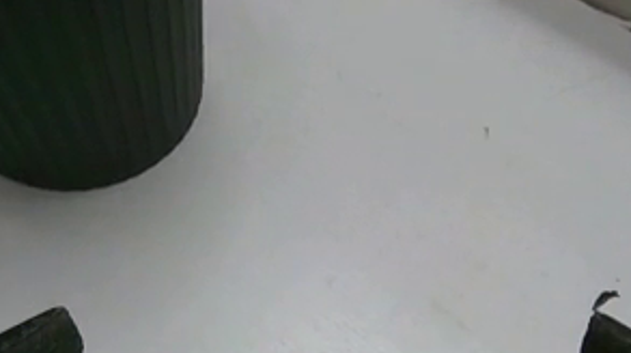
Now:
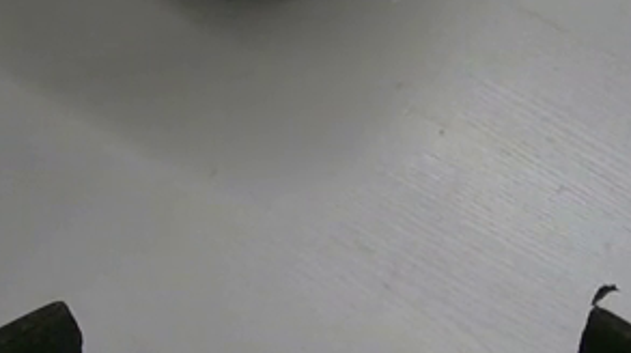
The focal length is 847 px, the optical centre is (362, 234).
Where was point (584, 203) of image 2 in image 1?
out of view
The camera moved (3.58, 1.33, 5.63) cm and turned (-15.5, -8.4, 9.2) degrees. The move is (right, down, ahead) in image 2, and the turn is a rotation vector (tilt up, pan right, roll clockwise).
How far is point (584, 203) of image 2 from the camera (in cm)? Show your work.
Same point in image 1: out of view, so can't triangulate
Depth ≈ 48.0 cm
